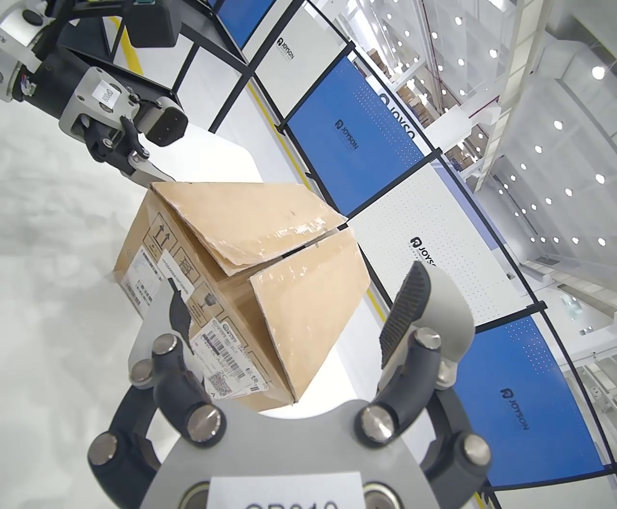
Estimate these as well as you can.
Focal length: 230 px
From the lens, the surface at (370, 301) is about 223 cm away.
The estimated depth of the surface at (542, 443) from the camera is 172 cm.
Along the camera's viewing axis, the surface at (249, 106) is 235 cm out.
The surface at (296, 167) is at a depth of 247 cm.
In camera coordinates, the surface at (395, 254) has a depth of 229 cm.
